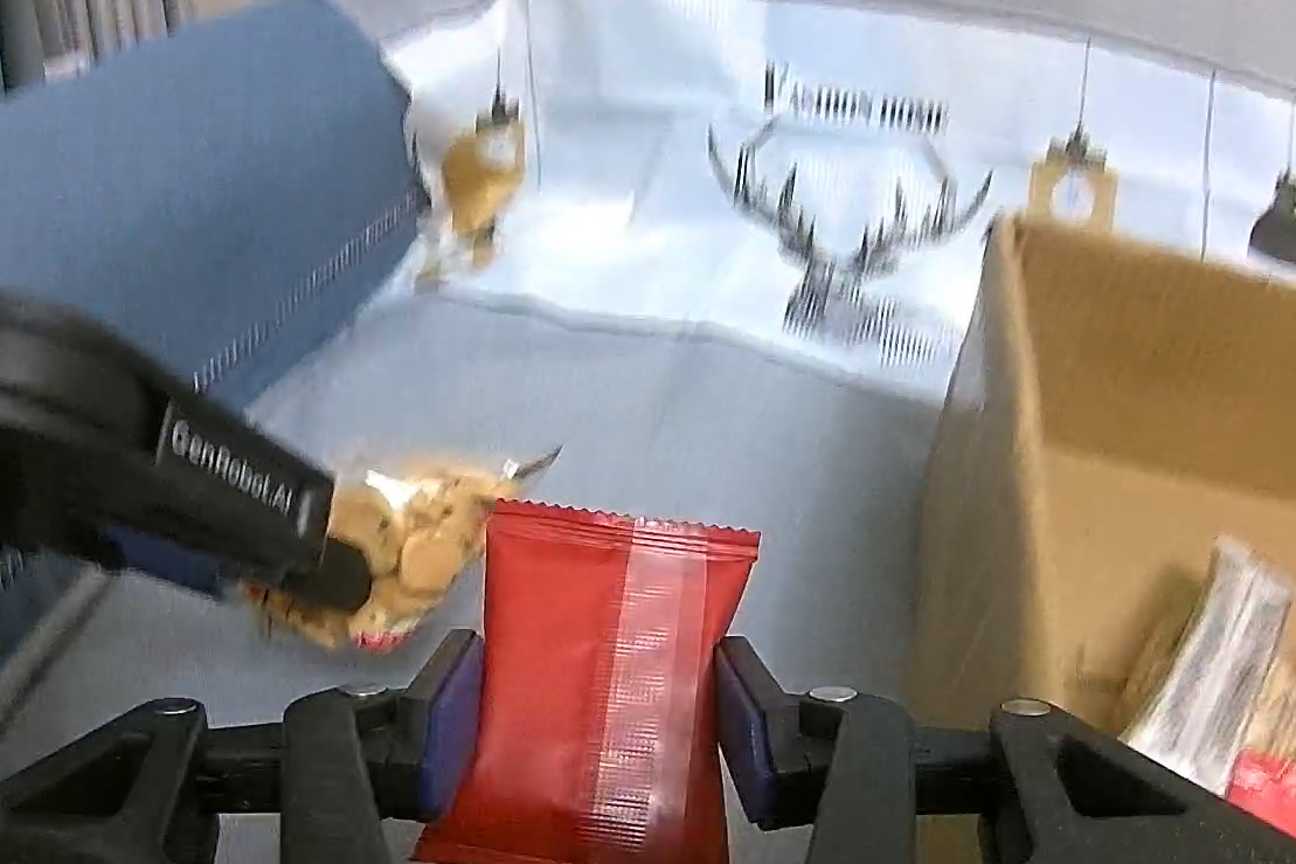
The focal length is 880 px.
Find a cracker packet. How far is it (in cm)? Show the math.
Position in the image: (416, 517)
Opposite edges: (340, 475), (458, 578)
Apparent size = √((458 - 340)² + (578 - 475)²) = 157 px
Actual size ≈ 4.4 cm
Distance from the camera = focal length × actual size / apparent size = 880 × 4.4 / 157 = 24.7 cm
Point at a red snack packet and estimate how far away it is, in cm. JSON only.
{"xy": [591, 781], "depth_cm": 12.5}
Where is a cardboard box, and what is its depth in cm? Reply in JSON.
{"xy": [1143, 407], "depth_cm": 33.6}
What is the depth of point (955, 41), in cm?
50.5
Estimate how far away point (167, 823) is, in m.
0.07
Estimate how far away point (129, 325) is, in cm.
32.8
